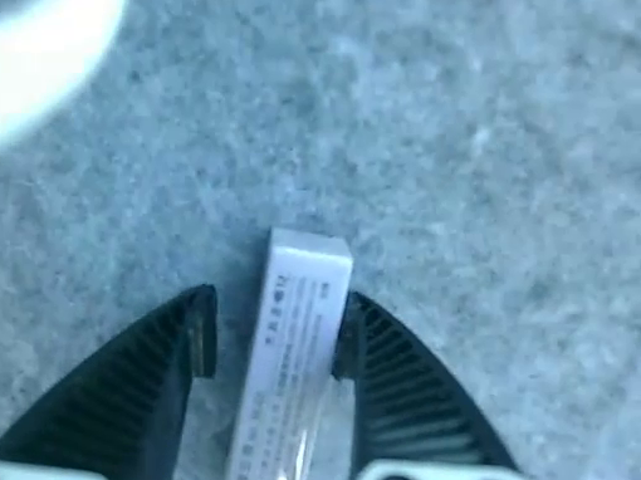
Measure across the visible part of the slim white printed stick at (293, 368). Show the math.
True span ≈ 1.6 cm
Edge pixels: (248, 360), (331, 376)
Span in pixels = √((331 − 248)² + (376 − 360)²) = 85 px
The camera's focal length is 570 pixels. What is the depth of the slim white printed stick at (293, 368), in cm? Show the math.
Depth = focal length × true span / span in pixels = 570 × 1.6 / 85 = 10.7 cm
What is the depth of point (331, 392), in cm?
12.5
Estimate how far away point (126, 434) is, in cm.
8.5
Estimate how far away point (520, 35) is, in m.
0.111
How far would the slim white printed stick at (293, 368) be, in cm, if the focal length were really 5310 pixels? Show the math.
Depth = focal length × true span / span in pixels = 5310 × 1.6 / 85 = 100.0 cm
